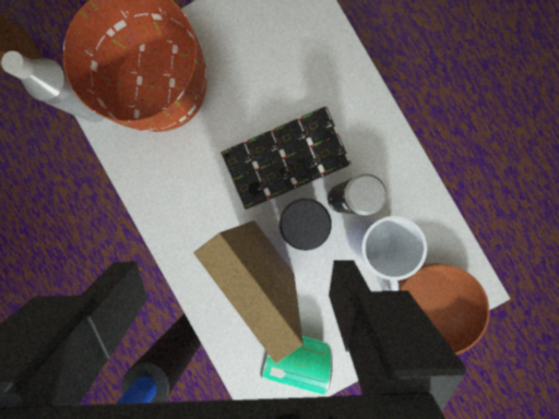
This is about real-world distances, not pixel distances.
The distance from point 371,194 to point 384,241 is 169 millimeters.
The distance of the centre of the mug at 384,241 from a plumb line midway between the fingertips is 175 millimeters.
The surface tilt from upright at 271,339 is 90°.
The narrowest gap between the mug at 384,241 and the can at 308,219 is 49 millimeters.
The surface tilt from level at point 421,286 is 0°.
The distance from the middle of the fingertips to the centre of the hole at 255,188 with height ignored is 75 millimeters.
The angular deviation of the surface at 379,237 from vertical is 90°.
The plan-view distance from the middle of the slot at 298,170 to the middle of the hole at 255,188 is 83 millimeters.
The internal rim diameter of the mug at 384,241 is 83 millimeters.
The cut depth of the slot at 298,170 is 13 millimeters.
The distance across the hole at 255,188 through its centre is 24 millimeters.
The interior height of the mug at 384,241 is 93 millimeters.
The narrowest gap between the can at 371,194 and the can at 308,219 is 21 millimeters.
